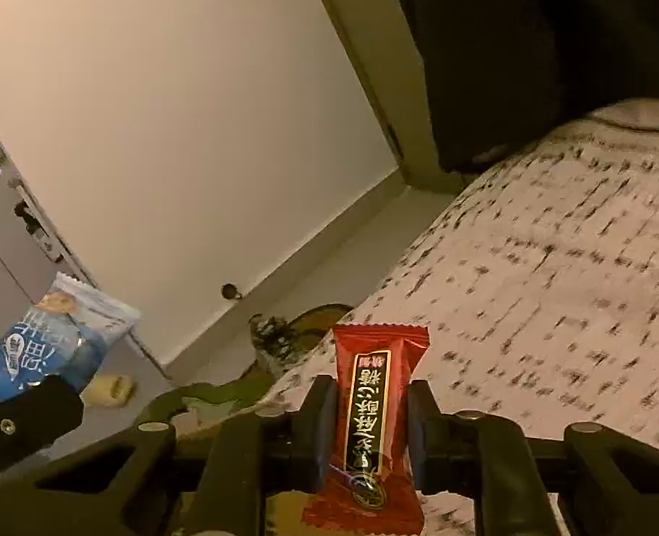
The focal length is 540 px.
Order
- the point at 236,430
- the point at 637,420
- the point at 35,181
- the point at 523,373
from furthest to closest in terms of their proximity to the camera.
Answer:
1. the point at 35,181
2. the point at 523,373
3. the point at 637,420
4. the point at 236,430

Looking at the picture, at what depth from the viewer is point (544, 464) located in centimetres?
8.2

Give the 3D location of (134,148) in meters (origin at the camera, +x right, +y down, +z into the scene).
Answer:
(-0.463, -0.278, 1.195)

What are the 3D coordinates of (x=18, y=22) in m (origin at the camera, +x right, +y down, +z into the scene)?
(-0.708, -0.539, 0.968)

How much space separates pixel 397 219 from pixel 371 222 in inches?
3.31

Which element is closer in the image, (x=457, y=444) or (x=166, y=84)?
(x=457, y=444)

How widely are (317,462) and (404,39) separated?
1333 mm

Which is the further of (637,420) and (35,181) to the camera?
(35,181)

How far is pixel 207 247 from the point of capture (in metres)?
1.35

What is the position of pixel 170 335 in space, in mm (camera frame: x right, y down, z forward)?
(-410, 174, 1343)

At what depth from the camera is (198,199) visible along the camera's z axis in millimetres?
1311

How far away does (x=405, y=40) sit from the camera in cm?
126.3

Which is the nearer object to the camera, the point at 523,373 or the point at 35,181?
the point at 523,373

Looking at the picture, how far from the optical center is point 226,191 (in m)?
1.35

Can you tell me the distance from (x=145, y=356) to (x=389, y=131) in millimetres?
986

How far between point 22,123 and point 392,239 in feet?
3.25

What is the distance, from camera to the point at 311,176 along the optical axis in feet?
4.84

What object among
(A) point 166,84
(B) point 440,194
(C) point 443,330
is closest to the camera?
(C) point 443,330

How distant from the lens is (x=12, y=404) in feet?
0.45

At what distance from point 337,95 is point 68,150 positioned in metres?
0.75

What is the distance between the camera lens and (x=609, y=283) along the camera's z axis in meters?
0.34

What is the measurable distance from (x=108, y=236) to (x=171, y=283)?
0.672 feet

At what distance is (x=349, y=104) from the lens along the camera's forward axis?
1493 millimetres
